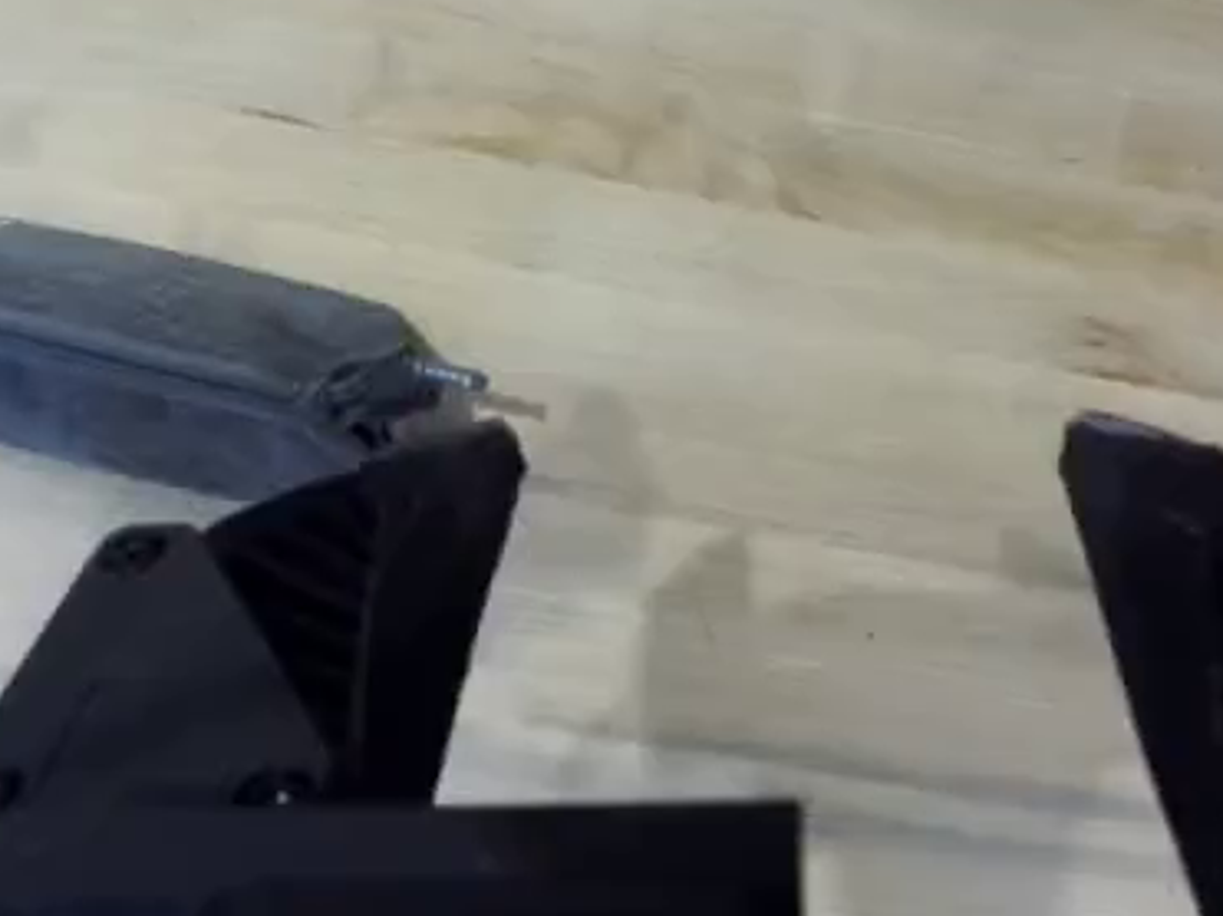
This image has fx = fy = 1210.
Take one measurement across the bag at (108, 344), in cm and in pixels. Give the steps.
True size ≈ 8.3 cm
Edge pixels: (79, 464), (133, 243)
Size in the image = √((133 − 79)² + (464 − 243)²) = 228 px
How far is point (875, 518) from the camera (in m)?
0.497
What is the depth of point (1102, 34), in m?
0.553
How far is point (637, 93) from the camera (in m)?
0.529
